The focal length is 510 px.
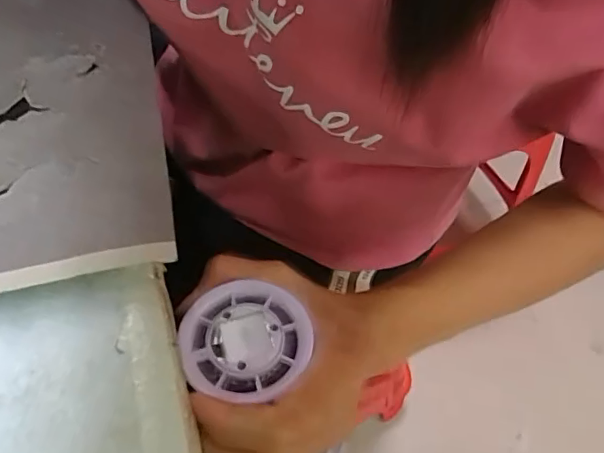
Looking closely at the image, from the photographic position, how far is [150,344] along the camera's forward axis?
0.669ft

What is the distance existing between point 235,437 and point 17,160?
0.173 m

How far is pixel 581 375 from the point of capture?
1.027m

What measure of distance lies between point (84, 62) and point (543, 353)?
1036 mm

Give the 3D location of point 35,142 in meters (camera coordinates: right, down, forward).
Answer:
(-0.139, -0.044, 0.264)

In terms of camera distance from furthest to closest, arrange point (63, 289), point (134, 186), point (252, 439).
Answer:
point (134, 186) → point (63, 289) → point (252, 439)

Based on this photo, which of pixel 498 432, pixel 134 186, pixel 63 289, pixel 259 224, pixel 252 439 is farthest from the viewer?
pixel 498 432

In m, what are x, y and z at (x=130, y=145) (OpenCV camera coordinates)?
(-0.090, -0.042, 0.267)

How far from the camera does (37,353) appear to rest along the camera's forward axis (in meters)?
0.198

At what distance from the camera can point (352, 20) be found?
0.756 feet

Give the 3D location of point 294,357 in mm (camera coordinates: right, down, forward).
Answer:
(-3, 56, 217)

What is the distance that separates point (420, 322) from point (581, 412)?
2.931 feet

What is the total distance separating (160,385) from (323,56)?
0.169 m

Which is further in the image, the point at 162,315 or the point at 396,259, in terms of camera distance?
the point at 396,259

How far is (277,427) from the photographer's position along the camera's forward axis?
186mm

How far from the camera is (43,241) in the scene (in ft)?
0.728

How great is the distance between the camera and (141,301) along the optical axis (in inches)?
8.49

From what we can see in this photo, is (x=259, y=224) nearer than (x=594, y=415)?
Yes

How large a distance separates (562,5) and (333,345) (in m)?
0.166

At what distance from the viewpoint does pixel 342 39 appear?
239 mm

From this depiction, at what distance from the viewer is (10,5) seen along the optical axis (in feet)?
1.146

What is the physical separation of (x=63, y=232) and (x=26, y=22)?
194mm

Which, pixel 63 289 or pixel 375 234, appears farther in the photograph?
pixel 375 234
